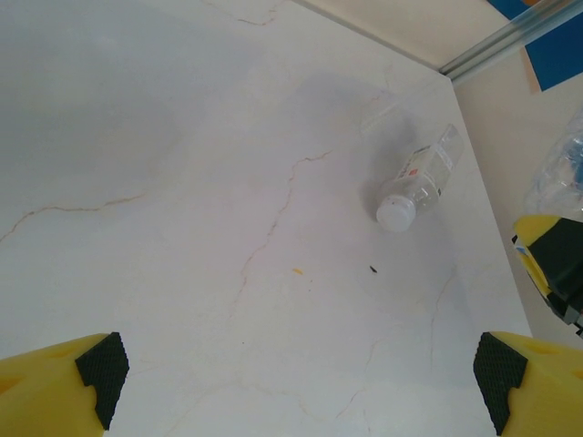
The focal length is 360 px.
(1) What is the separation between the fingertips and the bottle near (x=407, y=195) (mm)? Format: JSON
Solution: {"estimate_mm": 340}
